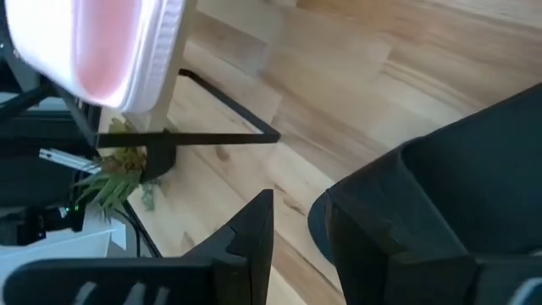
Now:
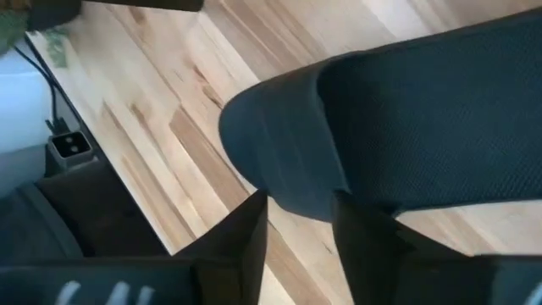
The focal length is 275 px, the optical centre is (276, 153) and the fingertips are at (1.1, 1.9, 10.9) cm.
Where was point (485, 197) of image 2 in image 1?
out of view
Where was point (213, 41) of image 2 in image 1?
[291, 161]
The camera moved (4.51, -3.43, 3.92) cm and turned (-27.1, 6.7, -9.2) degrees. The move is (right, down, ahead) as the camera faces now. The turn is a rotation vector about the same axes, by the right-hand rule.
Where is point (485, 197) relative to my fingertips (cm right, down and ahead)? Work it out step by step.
Match in image 1: out of view, so can't triangulate
Depth ≈ 14.5 cm
Right of the camera ≈ 11.2 cm
Down from the camera ≈ 2.4 cm
From the fingertips = (right, down, depth) - fingertips = (11.2, 2.4, 14.5) - (1.1, 1.9, 10.9) = (10.1, 0.5, 3.6) cm
Between the fingers? no
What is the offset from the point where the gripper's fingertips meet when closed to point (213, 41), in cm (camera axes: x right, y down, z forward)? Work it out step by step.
Match in image 1: (291, 161)
Lens distortion: small
Corrected for the turn = (291, 161) rotated by (27.1, -6.7, 9.2) degrees = (268, 23)
Shift in x = 268 - 213 = 55 px
Pixels from centre = 268 - 276 = -8 px
Depth = (focal length · move right - pixels from centre · move ahead) / shift = (275 · 4.51 - (-8) · 3.92) / 55 = (1240.25 - (-31.36)) / 55 = 1271.61 / 55 = 23.1 cm
Right of the camera = (x - centre x) · depth / focal length = (213 - 276) · 23.1 / 275 = -5.3 cm
Down from the camera = (y - centre y) · depth / focal length = (41 - 153) · 23.1 / 275 = -9.4 cm
From the fingertips = (right, down, depth) - fingertips = (-5.3, -9.4, 23.1) - (1.1, 1.9, 10.9) = (-6.4, -11.3, 12.2) cm
Between the fingers? no
